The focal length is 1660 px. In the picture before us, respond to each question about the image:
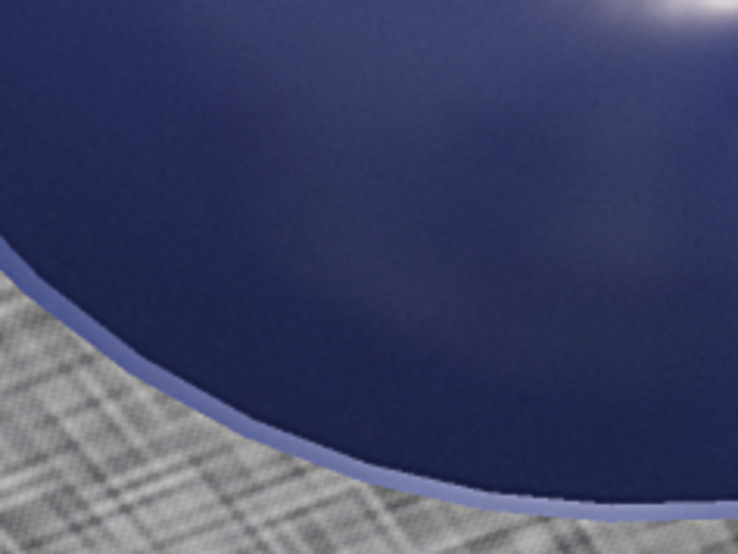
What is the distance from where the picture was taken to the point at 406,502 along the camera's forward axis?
28.3 centimetres

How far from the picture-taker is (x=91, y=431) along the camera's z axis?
0.905 ft

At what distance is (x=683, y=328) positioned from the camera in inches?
8.63

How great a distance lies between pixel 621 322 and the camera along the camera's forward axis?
22.0 cm

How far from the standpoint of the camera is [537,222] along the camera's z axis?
223 mm
